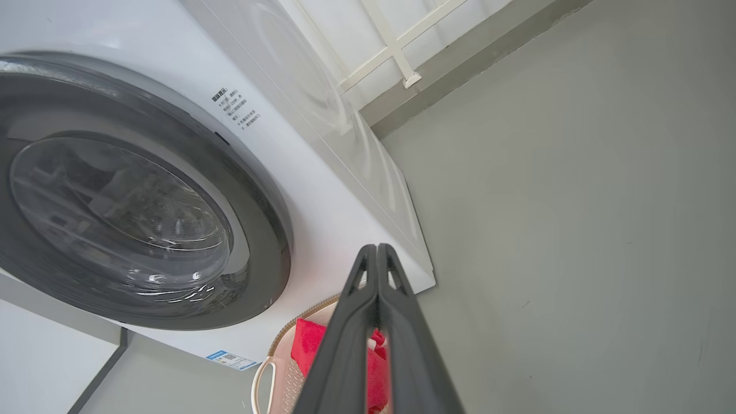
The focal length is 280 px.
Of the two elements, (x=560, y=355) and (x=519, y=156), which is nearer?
(x=560, y=355)

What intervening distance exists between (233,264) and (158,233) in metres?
0.161

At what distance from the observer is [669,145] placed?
1.487ft

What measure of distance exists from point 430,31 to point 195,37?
42.73 inches

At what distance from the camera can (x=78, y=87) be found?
252 millimetres

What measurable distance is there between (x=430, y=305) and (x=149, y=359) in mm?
1362

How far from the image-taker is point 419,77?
108.0cm

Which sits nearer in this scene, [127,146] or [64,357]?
[127,146]

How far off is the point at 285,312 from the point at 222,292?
0.476ft

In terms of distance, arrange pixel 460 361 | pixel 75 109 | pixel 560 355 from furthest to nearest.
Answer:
pixel 460 361, pixel 560 355, pixel 75 109

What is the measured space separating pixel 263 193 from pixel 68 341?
1653mm

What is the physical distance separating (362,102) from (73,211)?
1.011 m

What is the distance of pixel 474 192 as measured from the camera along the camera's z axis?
668mm

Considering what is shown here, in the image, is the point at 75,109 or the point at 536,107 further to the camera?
the point at 536,107

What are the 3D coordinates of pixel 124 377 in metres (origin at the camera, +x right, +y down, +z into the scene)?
(-1.164, 0.826, 1.289)

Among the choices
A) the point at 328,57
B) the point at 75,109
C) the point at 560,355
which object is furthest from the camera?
the point at 328,57

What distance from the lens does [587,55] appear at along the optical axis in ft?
2.341

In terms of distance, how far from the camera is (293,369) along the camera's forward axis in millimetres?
549

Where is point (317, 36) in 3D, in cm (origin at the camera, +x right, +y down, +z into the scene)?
(-18.2, -64.4, 104.5)

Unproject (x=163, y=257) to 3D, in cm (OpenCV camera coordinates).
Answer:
(-37.3, 9.3, 50.6)

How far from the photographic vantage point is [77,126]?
0.297 meters

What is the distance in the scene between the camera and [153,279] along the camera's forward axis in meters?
0.502

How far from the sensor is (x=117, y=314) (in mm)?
498
